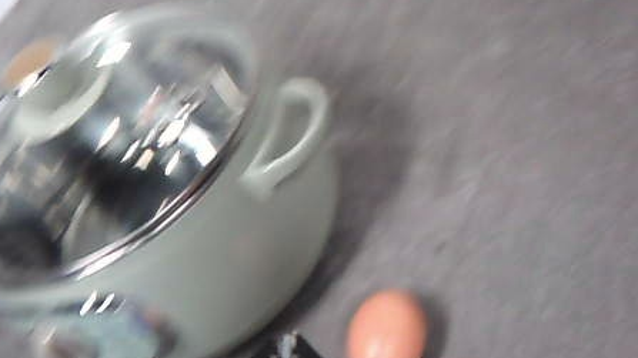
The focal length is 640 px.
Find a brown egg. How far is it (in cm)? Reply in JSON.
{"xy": [386, 334], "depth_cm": 35.9}
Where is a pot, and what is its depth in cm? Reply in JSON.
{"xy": [142, 198], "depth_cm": 54.1}
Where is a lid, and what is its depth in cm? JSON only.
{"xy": [89, 159], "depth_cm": 52.3}
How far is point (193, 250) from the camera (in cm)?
34.8
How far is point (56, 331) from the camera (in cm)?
37.1
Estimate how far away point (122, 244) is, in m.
0.33
